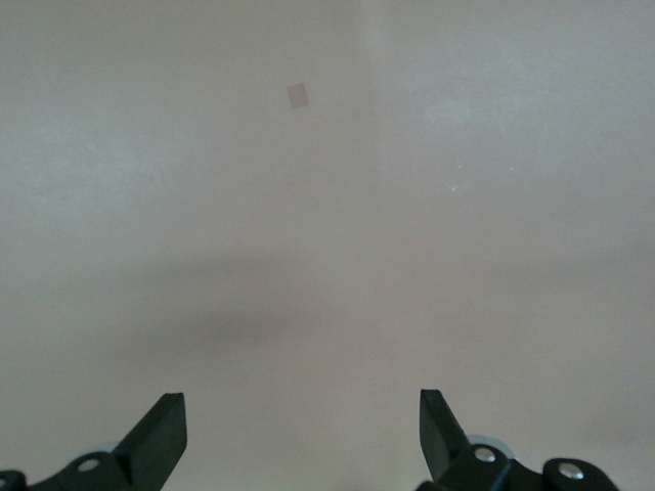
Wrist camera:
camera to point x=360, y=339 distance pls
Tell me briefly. The camera sees point x=360, y=339 at a depth of 588 mm.
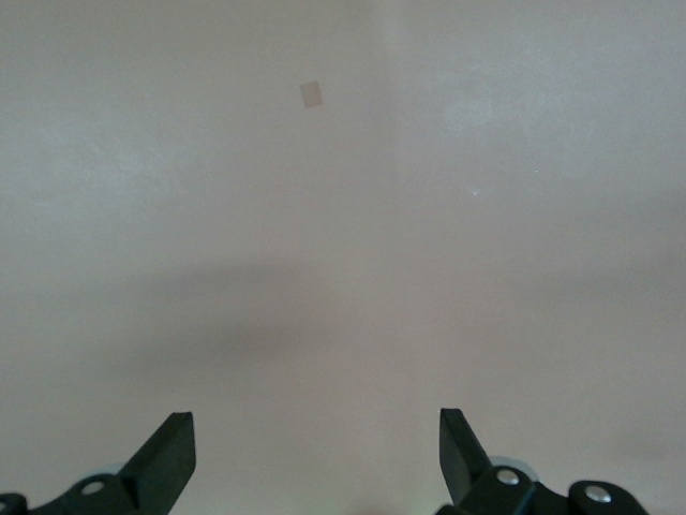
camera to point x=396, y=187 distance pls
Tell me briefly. The camera sees point x=396, y=187 at a depth of 540 mm.
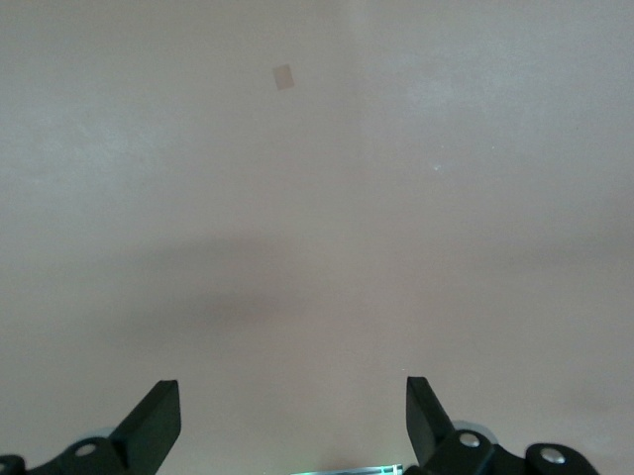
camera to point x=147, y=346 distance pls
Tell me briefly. The camera sees point x=147, y=346 at a depth of 612 mm.
